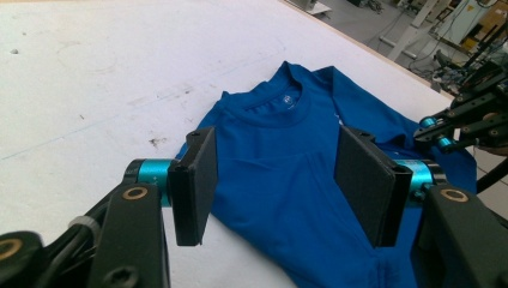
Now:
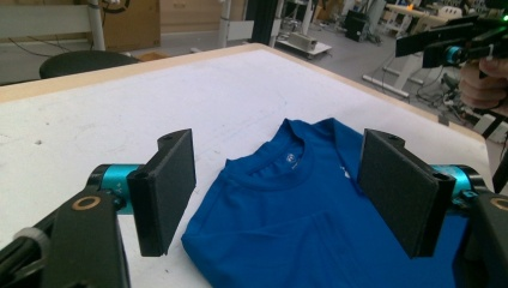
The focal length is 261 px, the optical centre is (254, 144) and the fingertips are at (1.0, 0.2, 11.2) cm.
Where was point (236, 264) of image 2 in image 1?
[230, 188]
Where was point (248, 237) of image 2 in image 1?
[242, 165]
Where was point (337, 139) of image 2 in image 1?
[334, 88]
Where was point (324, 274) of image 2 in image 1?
[313, 204]
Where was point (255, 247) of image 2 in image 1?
[249, 175]
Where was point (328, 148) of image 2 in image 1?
[325, 96]
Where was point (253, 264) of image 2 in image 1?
[247, 189]
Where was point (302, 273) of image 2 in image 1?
[293, 201]
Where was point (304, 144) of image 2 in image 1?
[302, 89]
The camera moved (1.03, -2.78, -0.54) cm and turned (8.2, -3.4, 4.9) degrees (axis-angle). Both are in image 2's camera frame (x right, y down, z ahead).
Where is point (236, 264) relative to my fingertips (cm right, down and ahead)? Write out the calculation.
In image 1: (230, 188)
Lens distortion: small
Without the rotation = (230, 188) rotated by (-8.2, 3.4, -4.9) degrees = (251, 229)
Shift in y = 229 - 264 = -35 px
Pixels from centre = 229 - 144 = 85 px
Depth = (focal length * move down - pixels from centre * move ahead) / shift = (261 * (-2.78) - 85 * (-0.54)) / (-35) = (-725.58 - (-45.9)) / (-35) = -679.68 / (-35) = 19.4 cm
Right of the camera = (x - centre x) * depth / focal length = (236 - 254) * 19.4 / 261 = -1.3 cm
Down from the camera = (y - centre y) * depth / focal length = (264 - 144) * 19.4 / 261 = 8.9 cm
Offset = (right, down, depth) - fingertips = (-1.3, 8.9, 19.4) - (1.0, 0.2, 11.2) = (-2.3, 8.7, 8.2) cm
If I closed now, would that point be between the fingertips? no
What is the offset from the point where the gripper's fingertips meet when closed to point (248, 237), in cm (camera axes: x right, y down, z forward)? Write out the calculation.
In image 1: (242, 165)
Lens distortion: small
Without the rotation = (242, 165) rotated by (-8.2, 3.4, -4.9) degrees = (261, 204)
Shift in y = 204 - 237 = -33 px
Pixels from centre = 204 - 144 = 60 px
Depth = (focal length * move down - pixels from centre * move ahead) / shift = (261 * (-2.78) - 60 * (-0.54)) / (-33) = (-725.58 - (-32.4)) / (-33) = -693.18 / (-33) = 21.0 cm
Right of the camera = (x - centre x) * depth / focal length = (248 - 254) * 21.0 / 261 = -0.5 cm
Down from the camera = (y - centre y) * depth / focal length = (237 - 144) * 21.0 / 261 = 7.5 cm
Offset = (right, down, depth) - fingertips = (-0.5, 7.5, 21.0) - (1.0, 0.2, 11.2) = (-1.5, 7.3, 9.8) cm
If I closed now, would that point be between the fingertips? no
